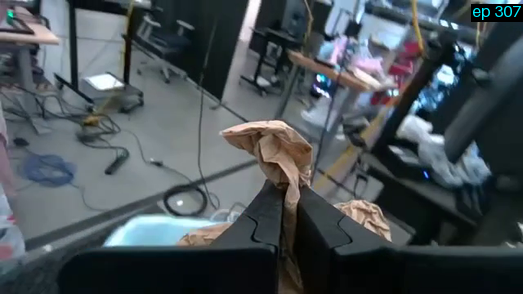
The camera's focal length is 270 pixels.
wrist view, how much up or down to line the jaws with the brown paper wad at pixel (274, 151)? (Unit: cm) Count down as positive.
-2.0
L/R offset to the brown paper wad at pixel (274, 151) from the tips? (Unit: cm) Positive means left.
0.6
